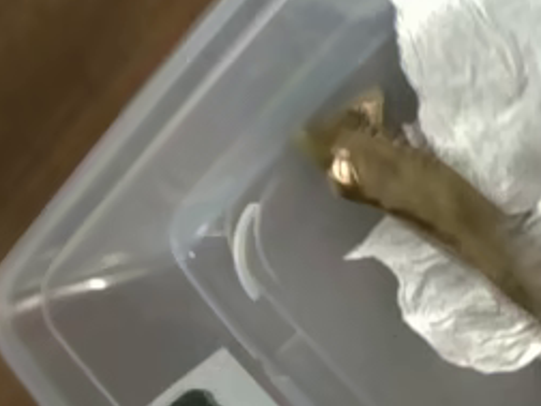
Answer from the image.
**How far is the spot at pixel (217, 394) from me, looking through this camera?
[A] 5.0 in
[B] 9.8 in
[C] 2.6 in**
[B] 9.8 in

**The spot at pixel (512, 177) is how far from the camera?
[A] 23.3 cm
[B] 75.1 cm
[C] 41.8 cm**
[A] 23.3 cm

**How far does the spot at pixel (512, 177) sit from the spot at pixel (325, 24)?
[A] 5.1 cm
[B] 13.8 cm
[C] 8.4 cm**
[C] 8.4 cm

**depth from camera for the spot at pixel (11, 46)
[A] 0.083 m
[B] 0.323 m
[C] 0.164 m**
[B] 0.323 m

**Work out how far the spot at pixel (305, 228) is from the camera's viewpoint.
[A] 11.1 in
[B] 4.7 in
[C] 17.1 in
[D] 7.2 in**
[A] 11.1 in

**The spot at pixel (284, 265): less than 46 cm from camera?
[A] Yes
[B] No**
[A] Yes

